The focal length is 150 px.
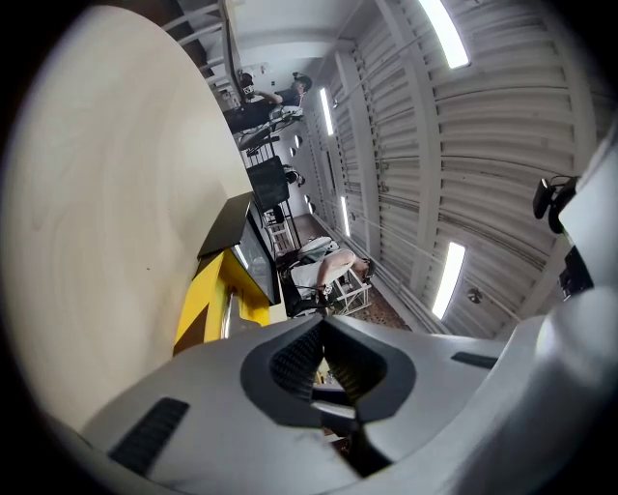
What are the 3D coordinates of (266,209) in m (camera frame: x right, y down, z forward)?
(-0.522, -0.313, 1.335)

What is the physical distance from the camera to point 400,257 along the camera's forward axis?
118.60 inches

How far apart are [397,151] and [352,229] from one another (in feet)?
8.895

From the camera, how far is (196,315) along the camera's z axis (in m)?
0.119

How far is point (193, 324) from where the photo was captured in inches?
4.50

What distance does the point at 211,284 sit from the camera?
0.149 m

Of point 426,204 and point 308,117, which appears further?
point 308,117

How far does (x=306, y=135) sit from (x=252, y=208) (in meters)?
5.113

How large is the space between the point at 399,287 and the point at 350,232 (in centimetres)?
205.0

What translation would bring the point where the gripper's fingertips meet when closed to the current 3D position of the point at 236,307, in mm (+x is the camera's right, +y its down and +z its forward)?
(-163, 69, 123)

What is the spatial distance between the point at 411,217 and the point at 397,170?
0.874 meters

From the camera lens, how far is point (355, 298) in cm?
305.0

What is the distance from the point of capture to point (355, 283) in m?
3.039

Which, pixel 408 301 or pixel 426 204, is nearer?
pixel 426 204

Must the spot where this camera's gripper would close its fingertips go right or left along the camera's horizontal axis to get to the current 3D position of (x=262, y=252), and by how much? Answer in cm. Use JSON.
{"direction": "left", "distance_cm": 16.1}

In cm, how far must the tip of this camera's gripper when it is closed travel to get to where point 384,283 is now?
369.8

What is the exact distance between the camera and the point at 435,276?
6.948 ft

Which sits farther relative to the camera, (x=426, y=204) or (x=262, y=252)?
(x=426, y=204)

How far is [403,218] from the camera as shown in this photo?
2.577 meters

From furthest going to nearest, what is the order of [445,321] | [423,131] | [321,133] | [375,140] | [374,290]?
[321,133] > [374,290] > [375,140] > [445,321] > [423,131]

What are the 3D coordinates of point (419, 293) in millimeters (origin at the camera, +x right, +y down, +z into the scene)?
(2001, 1046, 2502)

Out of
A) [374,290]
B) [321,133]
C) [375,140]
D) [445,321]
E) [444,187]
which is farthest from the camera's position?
[321,133]

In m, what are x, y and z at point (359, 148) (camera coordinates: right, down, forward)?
(0.791, -1.871, 2.568)

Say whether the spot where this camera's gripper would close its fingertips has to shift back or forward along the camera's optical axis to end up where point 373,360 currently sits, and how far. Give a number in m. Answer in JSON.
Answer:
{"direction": "back", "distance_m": 0.051}

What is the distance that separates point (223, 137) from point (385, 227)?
3419 mm

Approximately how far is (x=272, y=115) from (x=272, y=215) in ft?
5.734

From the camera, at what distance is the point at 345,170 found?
4156mm
